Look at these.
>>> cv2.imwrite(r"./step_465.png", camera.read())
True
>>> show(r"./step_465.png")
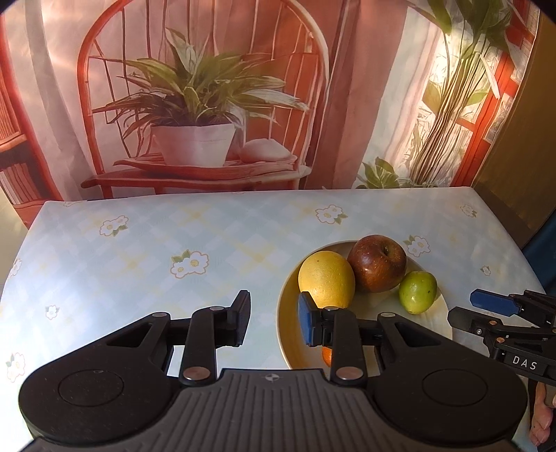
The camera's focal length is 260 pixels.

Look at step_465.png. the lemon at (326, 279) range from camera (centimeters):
22.2
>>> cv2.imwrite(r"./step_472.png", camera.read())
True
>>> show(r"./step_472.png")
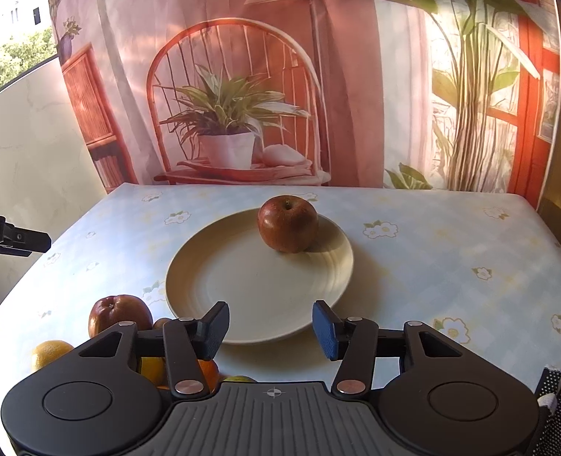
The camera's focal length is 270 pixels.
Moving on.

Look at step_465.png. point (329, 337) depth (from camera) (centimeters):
10.2
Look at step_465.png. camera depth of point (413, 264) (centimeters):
26.3
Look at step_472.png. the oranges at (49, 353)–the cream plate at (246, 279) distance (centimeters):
23.4
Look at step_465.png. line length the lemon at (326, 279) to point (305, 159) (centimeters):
27.8
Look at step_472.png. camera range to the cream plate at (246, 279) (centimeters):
30.0
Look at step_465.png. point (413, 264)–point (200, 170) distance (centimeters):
35.3
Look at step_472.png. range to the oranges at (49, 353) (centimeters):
17.8
